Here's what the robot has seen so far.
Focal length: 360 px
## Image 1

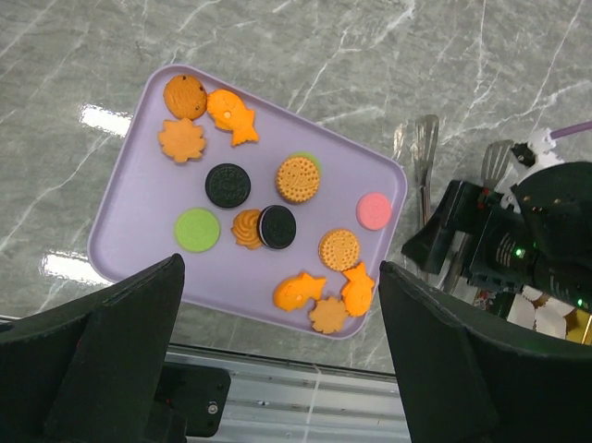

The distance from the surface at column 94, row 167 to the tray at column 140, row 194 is 4.8 cm.
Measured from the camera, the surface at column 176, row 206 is 36.1 cm away.
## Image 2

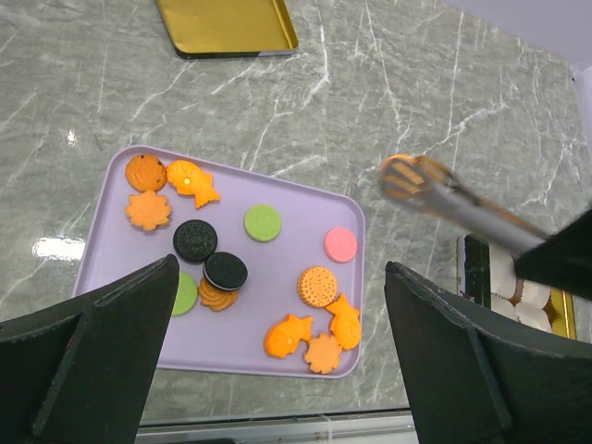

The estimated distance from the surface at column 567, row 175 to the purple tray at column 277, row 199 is 62.6 cm.
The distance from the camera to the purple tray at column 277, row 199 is 44.3 cm.
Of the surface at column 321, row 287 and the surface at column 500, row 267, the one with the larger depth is the surface at column 500, row 267.
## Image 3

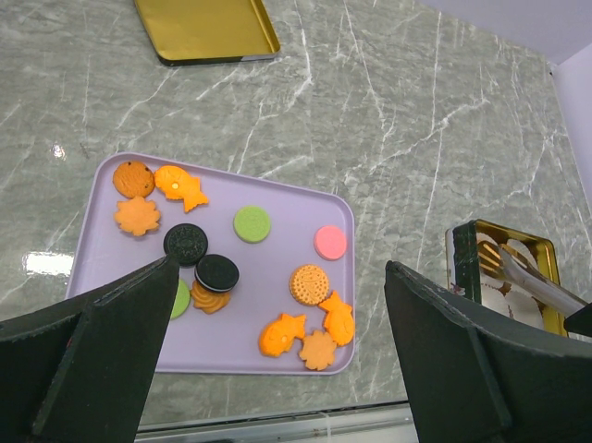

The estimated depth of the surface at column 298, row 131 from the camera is 50.2 cm.
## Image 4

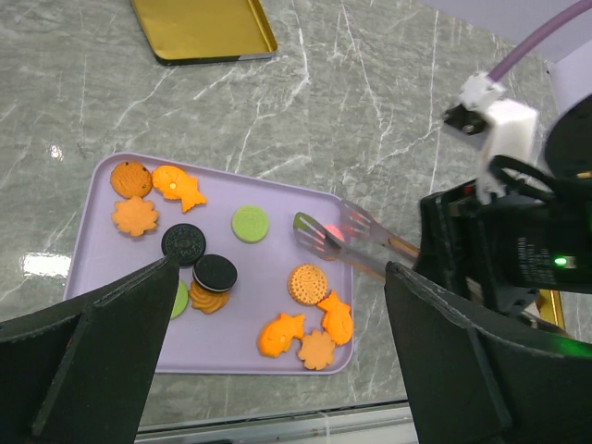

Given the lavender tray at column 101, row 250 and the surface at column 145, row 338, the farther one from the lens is the lavender tray at column 101, row 250.
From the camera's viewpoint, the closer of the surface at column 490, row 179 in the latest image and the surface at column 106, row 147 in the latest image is the surface at column 490, row 179 in the latest image.
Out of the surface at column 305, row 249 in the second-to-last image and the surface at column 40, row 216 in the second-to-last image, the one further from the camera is the surface at column 305, row 249 in the second-to-last image.
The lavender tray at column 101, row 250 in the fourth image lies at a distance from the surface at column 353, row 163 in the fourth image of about 34.3 cm.
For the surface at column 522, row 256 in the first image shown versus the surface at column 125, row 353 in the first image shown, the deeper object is the surface at column 522, row 256 in the first image shown.
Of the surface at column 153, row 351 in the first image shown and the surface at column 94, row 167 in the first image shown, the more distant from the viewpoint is the surface at column 94, row 167 in the first image shown.
